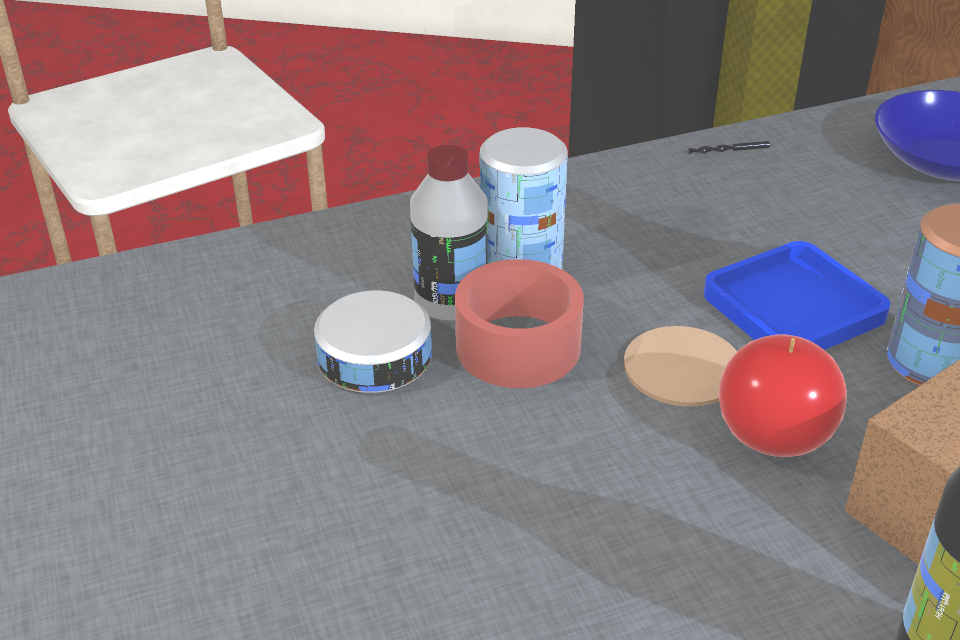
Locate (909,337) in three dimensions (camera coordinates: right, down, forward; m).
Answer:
(0.305, 0.012, 0.856)

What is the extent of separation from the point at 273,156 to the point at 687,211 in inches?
43.54

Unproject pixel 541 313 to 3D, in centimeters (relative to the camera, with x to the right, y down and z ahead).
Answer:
(4.8, -0.5, 93.2)

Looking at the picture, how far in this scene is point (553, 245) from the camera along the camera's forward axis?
0.93 m

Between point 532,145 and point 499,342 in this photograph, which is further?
point 532,145

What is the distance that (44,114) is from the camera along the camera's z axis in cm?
209.8

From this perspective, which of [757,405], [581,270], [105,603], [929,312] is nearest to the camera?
[105,603]

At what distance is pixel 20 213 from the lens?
2.69 m

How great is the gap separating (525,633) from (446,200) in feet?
1.07

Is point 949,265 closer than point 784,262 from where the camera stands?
Yes

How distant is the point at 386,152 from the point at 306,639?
2275 millimetres

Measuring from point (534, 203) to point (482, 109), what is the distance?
7.252 feet

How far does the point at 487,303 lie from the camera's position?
92.3cm

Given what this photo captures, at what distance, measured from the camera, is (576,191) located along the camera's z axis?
3.553 feet

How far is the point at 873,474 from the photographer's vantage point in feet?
2.44

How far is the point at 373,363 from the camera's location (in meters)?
0.85

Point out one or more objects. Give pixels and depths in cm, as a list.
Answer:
- bottle [446,230]: 88.5 cm
- coaster [678,365]: 88.6 cm

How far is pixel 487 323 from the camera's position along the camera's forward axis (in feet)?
2.81
